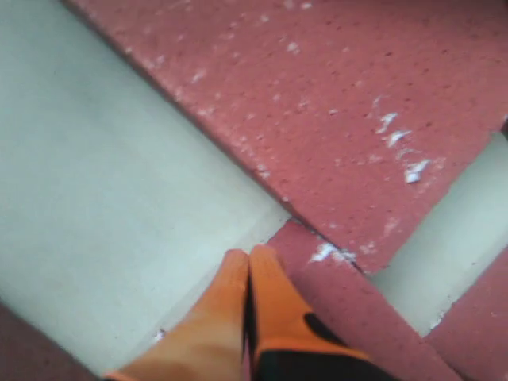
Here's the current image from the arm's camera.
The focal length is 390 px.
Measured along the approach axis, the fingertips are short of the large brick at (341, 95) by 0.05 m.
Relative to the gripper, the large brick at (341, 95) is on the right.
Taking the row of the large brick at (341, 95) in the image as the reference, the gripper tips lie below it.
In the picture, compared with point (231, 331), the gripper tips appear higher.
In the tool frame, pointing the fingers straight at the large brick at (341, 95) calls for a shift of 0.04 m right and 0.05 m up.
